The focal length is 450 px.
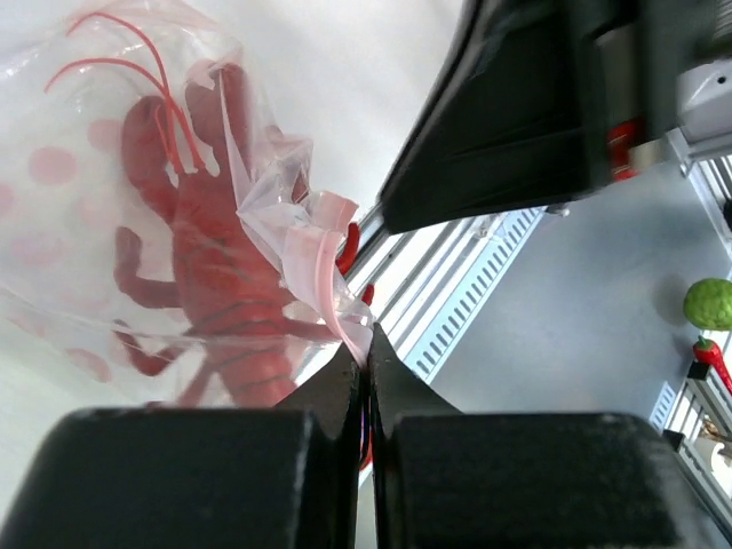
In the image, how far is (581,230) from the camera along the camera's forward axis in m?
0.555

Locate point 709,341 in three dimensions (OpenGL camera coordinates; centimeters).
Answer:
(51.1, -10.6, -66.1)

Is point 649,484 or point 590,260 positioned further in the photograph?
point 590,260

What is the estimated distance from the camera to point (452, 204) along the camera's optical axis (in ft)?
0.530

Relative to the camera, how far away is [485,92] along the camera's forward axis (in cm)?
13.7

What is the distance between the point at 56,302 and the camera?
0.279 m

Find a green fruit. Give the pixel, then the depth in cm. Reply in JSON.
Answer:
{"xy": [709, 303], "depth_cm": 61.9}

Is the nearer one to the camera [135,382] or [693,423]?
[135,382]

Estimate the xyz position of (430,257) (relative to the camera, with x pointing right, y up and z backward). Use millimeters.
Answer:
(60, 14, -436)

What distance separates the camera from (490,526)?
2.9cm

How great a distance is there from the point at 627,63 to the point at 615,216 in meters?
0.537

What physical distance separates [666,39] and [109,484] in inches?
5.95

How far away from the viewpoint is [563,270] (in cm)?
53.3

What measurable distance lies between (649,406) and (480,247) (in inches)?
14.70

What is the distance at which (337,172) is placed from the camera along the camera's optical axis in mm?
392

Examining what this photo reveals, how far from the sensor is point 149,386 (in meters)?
0.293

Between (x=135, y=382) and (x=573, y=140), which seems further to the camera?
(x=135, y=382)
